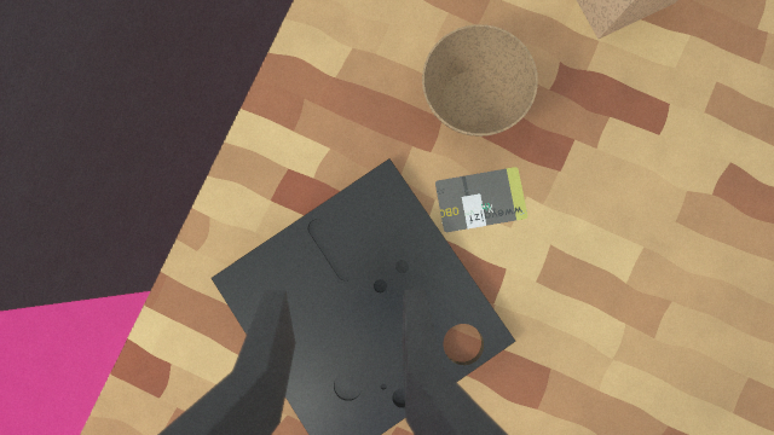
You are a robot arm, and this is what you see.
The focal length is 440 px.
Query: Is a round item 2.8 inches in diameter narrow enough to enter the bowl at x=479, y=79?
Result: yes
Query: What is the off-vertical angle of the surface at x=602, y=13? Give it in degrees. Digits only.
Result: 0
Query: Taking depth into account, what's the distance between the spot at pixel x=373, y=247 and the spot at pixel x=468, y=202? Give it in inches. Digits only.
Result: 4.2
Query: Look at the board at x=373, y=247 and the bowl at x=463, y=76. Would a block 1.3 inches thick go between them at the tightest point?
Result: yes
